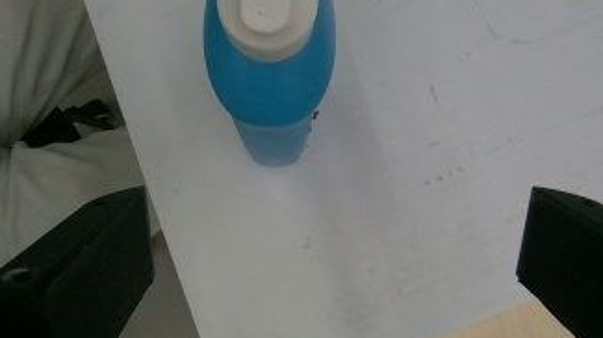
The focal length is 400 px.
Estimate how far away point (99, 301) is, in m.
0.073
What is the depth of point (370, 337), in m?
0.310
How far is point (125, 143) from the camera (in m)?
0.463
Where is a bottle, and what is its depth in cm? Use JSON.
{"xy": [271, 77], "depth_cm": 14.6}
